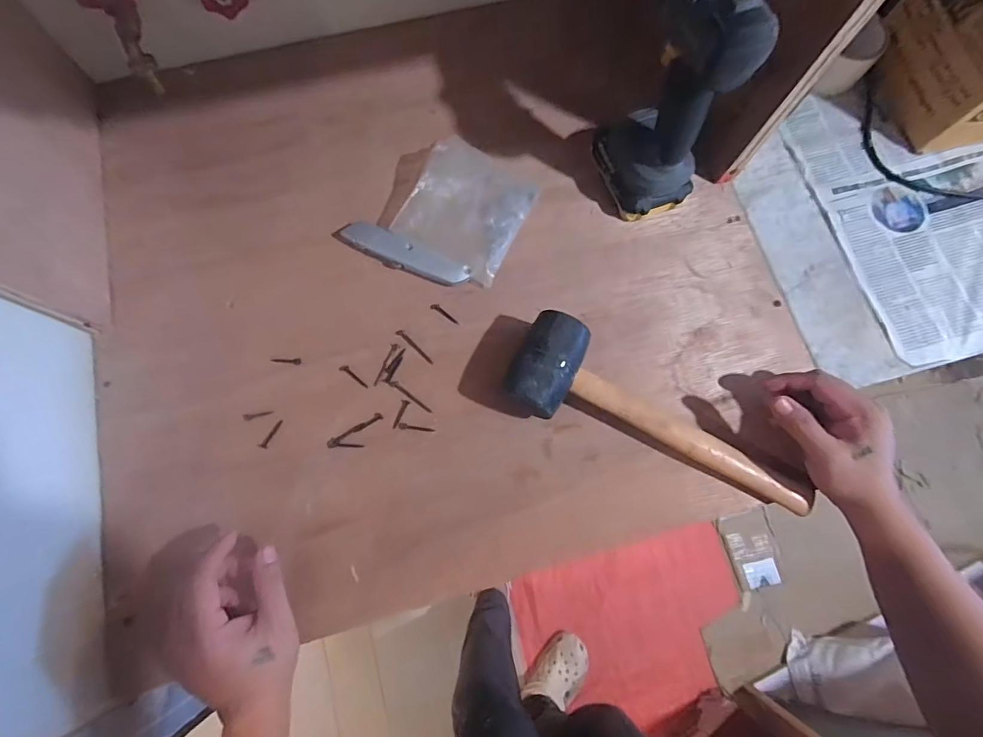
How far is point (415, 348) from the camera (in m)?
0.485
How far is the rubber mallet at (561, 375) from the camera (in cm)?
44.2
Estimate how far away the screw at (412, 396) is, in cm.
47.5
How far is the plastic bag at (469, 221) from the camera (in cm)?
50.6
